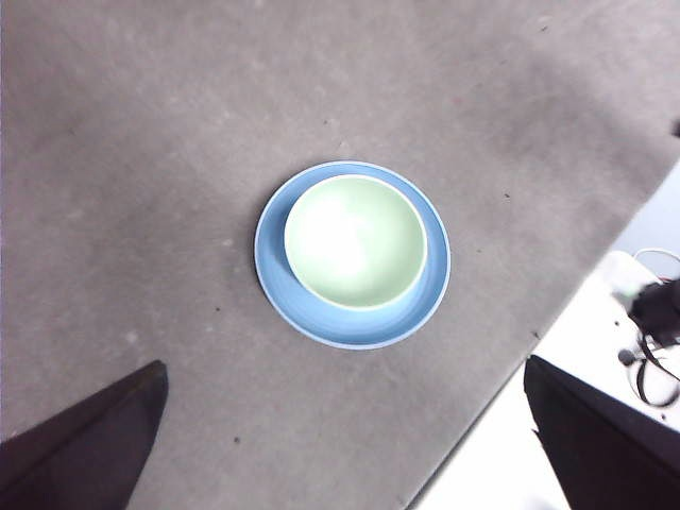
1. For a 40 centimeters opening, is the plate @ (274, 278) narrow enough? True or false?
true
